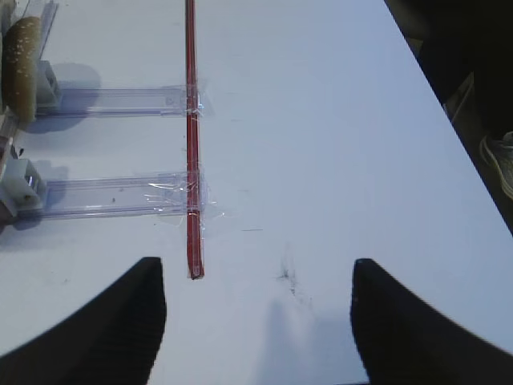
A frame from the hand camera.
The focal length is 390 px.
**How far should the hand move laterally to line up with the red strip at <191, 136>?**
left by 6.3 centimeters

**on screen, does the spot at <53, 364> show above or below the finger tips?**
below

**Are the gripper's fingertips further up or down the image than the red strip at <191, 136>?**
down

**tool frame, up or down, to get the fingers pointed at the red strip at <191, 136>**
down

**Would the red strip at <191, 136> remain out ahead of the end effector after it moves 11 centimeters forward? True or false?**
true

